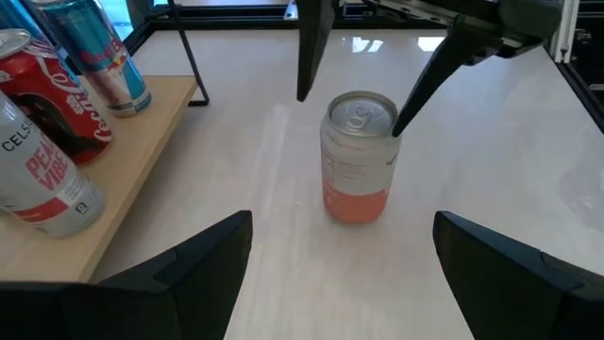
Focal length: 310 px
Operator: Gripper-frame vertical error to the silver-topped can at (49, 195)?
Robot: down: 4.0 centimetres
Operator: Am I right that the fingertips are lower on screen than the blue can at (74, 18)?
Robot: yes
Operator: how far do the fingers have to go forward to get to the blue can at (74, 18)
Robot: 21.9 centimetres
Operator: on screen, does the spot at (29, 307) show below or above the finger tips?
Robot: below
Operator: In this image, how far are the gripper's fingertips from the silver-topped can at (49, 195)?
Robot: 24.0 centimetres
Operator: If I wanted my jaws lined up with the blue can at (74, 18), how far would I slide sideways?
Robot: left: 22.7 centimetres
